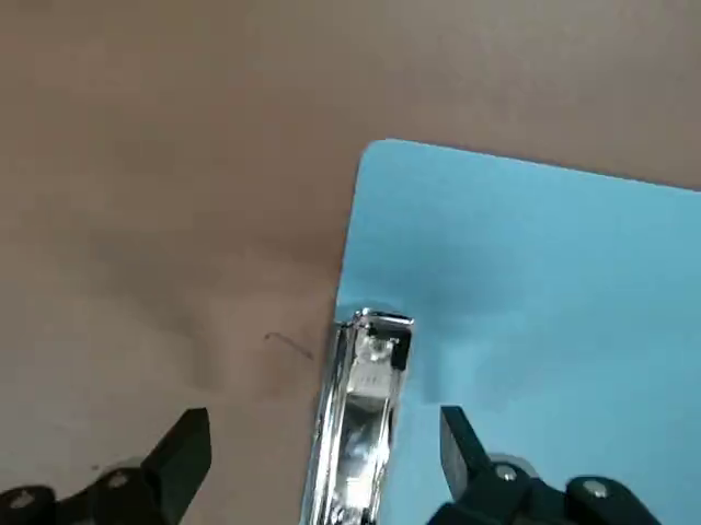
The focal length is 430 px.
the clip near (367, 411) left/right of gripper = right
